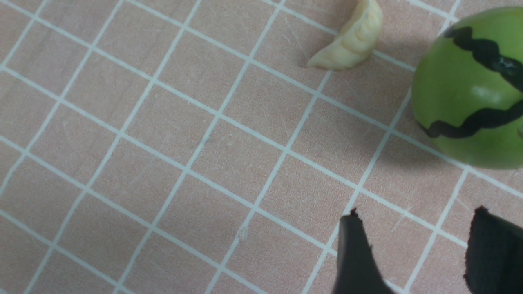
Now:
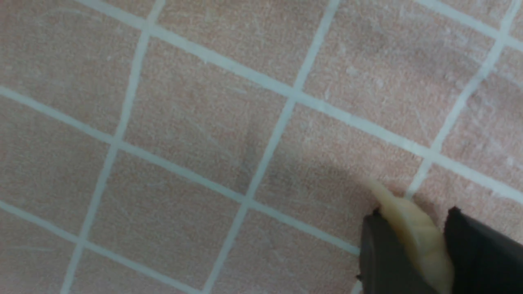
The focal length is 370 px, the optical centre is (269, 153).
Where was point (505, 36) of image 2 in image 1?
out of view
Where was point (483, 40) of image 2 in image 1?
out of view
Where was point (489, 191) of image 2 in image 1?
[408, 1]
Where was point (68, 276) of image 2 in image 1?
[173, 45]
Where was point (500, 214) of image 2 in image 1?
[414, 13]
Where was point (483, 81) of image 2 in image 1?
out of view
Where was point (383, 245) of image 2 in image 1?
on the gripper
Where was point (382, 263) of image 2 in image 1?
on the gripper
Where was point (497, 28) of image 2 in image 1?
out of view
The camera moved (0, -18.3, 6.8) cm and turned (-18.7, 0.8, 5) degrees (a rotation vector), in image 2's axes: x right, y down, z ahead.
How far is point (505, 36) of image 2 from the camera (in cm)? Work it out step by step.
In image 1: out of view, so can't triangulate
Depth by eye ≈ 11.1 cm
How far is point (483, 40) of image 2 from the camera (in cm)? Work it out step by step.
In image 1: out of view, so can't triangulate
Depth by eye ≈ 11.2 cm
